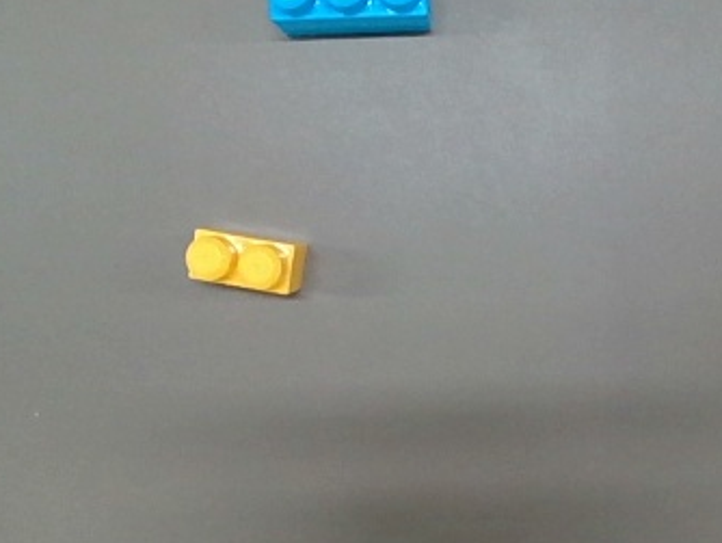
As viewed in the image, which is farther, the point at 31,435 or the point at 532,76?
the point at 31,435

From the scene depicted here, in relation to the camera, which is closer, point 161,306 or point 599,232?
point 599,232

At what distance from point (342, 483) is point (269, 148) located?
0.741 ft

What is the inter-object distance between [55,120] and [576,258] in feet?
1.149

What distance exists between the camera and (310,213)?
55.4cm

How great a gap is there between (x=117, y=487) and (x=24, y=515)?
2.68 inches

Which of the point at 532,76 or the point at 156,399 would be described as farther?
the point at 156,399

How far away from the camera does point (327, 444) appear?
1.839ft

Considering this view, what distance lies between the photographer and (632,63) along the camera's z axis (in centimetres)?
52.0

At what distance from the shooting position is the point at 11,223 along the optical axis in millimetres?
581

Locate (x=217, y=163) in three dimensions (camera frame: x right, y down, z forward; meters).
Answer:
(-0.092, -0.070, 0.561)

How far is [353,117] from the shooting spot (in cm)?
54.7

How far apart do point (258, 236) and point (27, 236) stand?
154 mm

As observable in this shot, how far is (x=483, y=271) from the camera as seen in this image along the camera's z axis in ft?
1.772

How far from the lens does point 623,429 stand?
0.533 metres

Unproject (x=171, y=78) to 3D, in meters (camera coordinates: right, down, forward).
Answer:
(-0.120, -0.124, 0.562)

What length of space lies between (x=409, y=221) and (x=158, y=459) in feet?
0.761

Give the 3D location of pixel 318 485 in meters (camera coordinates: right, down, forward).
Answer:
(-0.027, 0.143, 0.563)

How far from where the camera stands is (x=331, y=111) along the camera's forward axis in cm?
54.9

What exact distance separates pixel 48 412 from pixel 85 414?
0.025 metres

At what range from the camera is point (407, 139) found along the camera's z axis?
54.3 centimetres
